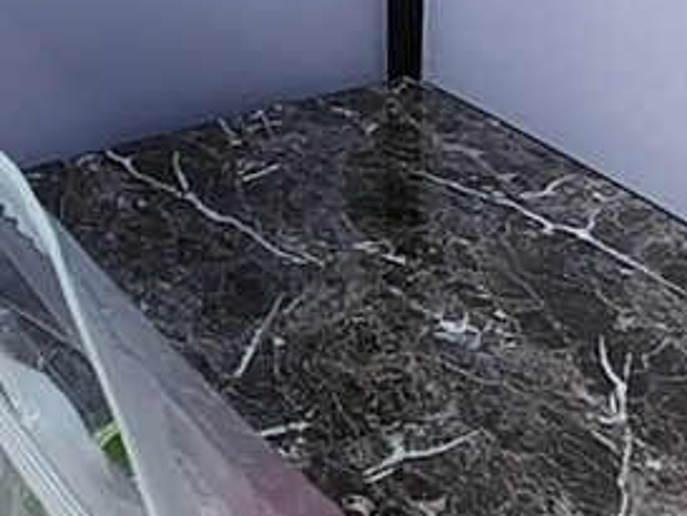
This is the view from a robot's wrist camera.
Prompt: am i right that the surface at (577, 134) is further from camera than the surface at (542, 270)
1. Yes
2. No
Response: 1

Prompt: am i right that the surface at (534, 489) is further from camera than the surface at (220, 149)
1. No
2. Yes
Response: 1

Prompt: am i right that the surface at (607, 391) is further from camera than the surface at (169, 222)
1. Yes
2. No
Response: 2

Prompt: Say the depth of the surface at (388, 187).
1. 28.0 inches
2. 49.1 inches
Response: 1

